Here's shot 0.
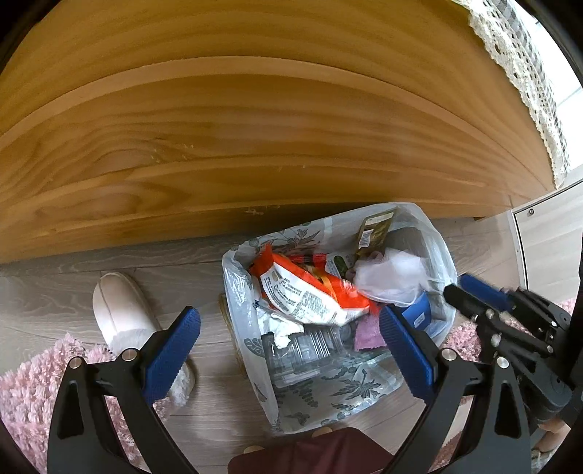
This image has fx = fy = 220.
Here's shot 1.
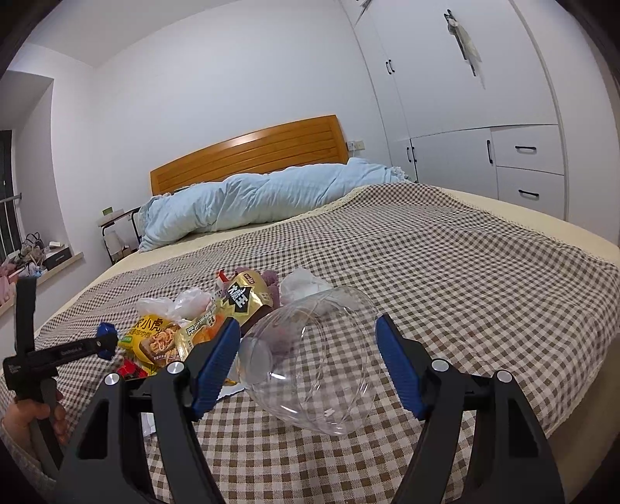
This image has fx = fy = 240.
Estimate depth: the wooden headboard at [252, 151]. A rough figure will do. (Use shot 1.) approximately 181 cm
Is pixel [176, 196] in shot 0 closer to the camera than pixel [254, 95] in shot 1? yes
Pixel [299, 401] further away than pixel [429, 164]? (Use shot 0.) yes
